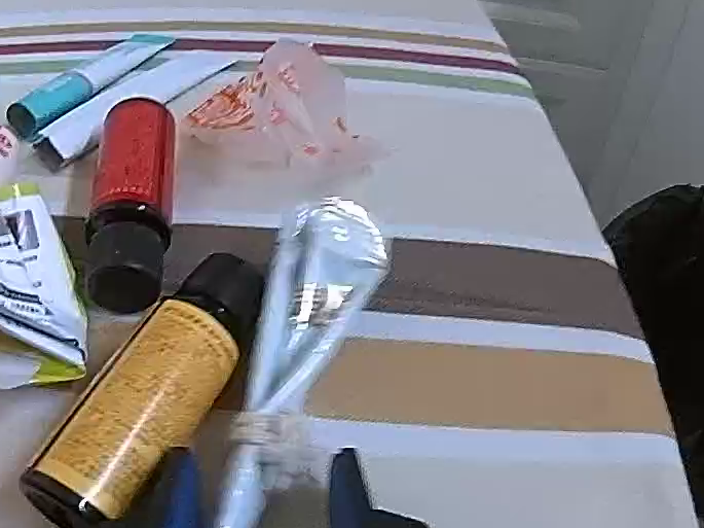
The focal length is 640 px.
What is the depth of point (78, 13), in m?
0.290
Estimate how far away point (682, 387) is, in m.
0.383
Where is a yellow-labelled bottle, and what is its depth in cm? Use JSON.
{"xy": [151, 398], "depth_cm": 12.0}
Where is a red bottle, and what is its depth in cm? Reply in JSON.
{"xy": [135, 173], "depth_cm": 16.7}
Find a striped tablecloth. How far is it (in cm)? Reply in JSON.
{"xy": [469, 390], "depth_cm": 14.5}
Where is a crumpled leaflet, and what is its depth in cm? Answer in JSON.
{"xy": [1, 276], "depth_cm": 13.7}
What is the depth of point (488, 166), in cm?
20.3
